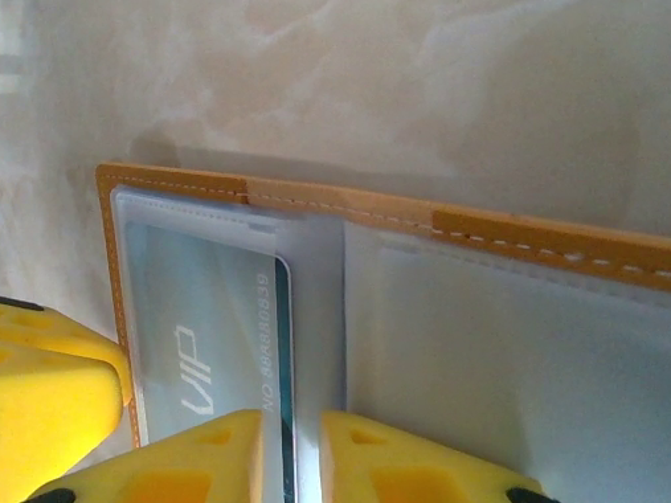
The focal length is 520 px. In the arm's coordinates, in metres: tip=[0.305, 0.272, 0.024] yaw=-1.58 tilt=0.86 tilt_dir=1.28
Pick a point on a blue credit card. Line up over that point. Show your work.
Blue credit card: at (212, 355)
Going straight down, the gripper lands at: (300, 434)
Gap right in the picture ≈ -0.024 m
Gap up in the picture ≈ 0.008 m
Picture right, in the arm's axes = (cos(yaw), sin(yaw)) = (cos(-1.58), sin(-1.58)) = (-0.009, -1.000)
Picture up, in the arm's axes = (-sin(yaw), cos(yaw)) = (1.000, -0.009)
Move = gap right × picture right + gap up × picture up = -0.024 × (-0.009, -1.000) + 0.008 × (1.000, -0.009) = (0.008, 0.024) m
Goal = tip + move = (0.305, 0.272) + (0.008, 0.024) = (0.313, 0.296) m
Length of the move = √(0.008² + 0.024²) = 0.025 m
Lined up to begin with (within 0.02 m)? 0.025 ≥ 0.02, so no
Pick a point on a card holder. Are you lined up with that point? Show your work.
Card holder: at (544, 347)
Going straight down, the gripper lands at: (300, 434)
Gap right in the picture ≈ 0.037 m
Gap up in the picture ≈ 0.026 m
Picture right, in the arm's axes = (cos(yaw), sin(yaw)) = (cos(-1.58), sin(-1.58)) = (-0.009, -1.000)
Picture up, in the arm's axes = (-sin(yaw), cos(yaw)) = (1.000, -0.009)
Move = gap right × picture right + gap up × picture up = 0.037 × (-0.009, -1.000) + 0.026 × (1.000, -0.009) = (0.026, -0.037) m
Goal = tip + move = (0.305, 0.272) + (0.026, -0.037) = (0.331, 0.235) m
Length of the move = √(0.026² + (-0.037)²) = 0.045 m
Lined up (within 0.02 m)? 0.045 ≥ 0.02, so no
